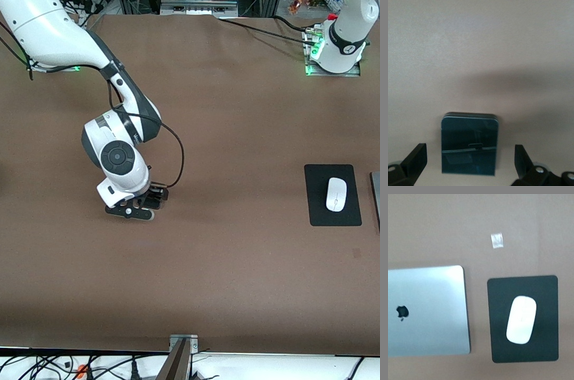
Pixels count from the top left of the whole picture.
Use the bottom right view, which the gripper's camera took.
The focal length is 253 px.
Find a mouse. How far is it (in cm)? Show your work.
Pixel: (521, 319)
Edges: (516, 342), (526, 296)
Apparent size = sqrt((526 - 516)^2 + (342 - 296)^2) = 47 px
True size: about 11.4 cm
Depth = focal length * true size / apparent size = 253 * 11.4 / 47 = 61.4 cm
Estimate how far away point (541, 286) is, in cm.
58.2
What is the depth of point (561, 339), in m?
0.606
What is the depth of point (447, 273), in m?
0.578
